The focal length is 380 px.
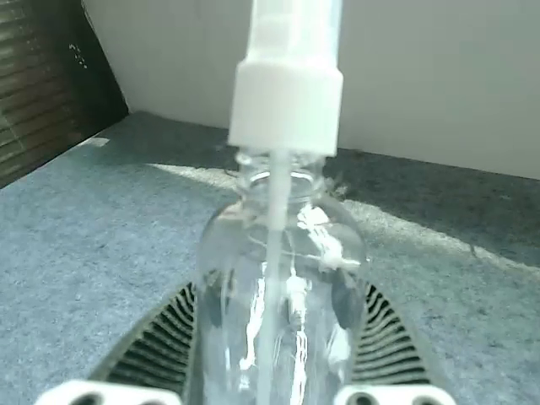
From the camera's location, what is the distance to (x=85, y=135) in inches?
26.57

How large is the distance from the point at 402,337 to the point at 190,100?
570mm

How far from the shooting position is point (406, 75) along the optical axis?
40.6cm

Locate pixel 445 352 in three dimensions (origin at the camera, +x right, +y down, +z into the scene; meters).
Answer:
(0.117, 0.106, 0.271)

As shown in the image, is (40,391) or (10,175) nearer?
(40,391)

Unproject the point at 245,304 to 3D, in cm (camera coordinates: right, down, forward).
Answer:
(-1.1, 3.2, 12.1)

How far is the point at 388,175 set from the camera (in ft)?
1.446

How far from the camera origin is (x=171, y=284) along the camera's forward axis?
14.28 inches

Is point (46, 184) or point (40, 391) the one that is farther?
point (46, 184)

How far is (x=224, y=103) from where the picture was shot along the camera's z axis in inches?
22.74

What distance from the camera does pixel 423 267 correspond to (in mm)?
331

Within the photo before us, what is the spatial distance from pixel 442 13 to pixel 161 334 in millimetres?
372

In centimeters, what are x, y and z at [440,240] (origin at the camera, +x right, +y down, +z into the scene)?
(14.9, 3.5, 35.2)

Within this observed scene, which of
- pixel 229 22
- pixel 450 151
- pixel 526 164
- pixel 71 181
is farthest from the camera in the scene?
pixel 71 181

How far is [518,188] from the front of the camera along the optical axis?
388mm

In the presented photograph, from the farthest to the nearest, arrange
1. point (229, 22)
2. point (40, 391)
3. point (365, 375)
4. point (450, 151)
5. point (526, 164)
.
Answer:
1. point (229, 22)
2. point (450, 151)
3. point (526, 164)
4. point (40, 391)
5. point (365, 375)

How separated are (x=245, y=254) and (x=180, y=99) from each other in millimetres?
563

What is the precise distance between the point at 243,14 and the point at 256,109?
0.409m

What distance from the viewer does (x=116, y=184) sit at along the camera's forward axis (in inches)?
20.69

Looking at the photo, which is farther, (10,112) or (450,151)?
(10,112)

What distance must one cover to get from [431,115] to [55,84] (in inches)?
22.79

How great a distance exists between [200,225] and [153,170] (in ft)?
0.539

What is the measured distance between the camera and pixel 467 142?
41.2cm
